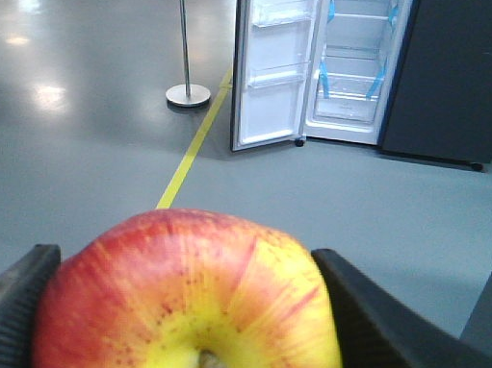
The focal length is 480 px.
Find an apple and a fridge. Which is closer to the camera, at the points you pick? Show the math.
Apple: at (190, 307), depth ≈ 9.8 cm
Fridge: at (322, 12), depth ≈ 201.5 cm
Compare the depths: 9.8 < 201.5
Closer: apple
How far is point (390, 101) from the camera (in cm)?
218.1
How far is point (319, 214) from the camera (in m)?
1.96
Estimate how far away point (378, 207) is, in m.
1.99
